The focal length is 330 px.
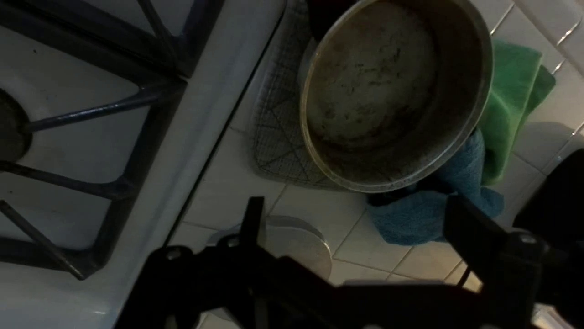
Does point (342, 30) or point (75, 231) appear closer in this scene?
point (342, 30)

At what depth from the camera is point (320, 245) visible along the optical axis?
37.8 centimetres

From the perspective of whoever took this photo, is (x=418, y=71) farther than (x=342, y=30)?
Yes

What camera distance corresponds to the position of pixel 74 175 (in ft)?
0.99

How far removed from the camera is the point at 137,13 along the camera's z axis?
24.6cm

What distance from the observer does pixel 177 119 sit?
0.29m

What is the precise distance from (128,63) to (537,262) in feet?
0.88

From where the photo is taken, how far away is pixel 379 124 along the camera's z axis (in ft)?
1.08

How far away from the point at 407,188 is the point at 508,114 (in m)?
0.12

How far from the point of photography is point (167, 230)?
349 mm

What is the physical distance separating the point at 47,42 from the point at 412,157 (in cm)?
30.7

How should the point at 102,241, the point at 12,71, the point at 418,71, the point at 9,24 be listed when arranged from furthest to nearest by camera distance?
the point at 102,241
the point at 418,71
the point at 12,71
the point at 9,24

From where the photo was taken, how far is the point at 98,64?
0.808ft

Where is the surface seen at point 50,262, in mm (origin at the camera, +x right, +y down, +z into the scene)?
(-245, 97, 337)

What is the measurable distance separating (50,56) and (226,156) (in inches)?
6.07

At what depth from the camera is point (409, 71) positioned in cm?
30.9

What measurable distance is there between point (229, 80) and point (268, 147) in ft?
0.23

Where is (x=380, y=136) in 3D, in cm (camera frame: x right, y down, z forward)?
(8.6, -3.0, 33.6)

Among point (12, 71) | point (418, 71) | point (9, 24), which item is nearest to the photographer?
point (9, 24)

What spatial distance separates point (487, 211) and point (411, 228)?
0.09m

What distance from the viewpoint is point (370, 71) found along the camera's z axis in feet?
0.97

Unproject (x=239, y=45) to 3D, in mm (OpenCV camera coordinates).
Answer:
(-45, -100, 275)
